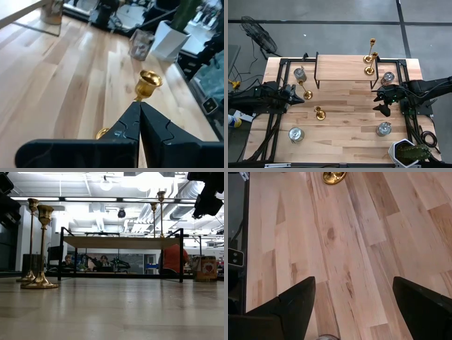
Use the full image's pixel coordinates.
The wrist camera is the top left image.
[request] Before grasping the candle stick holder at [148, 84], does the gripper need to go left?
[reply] no
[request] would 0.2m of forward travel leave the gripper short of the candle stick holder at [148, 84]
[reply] no
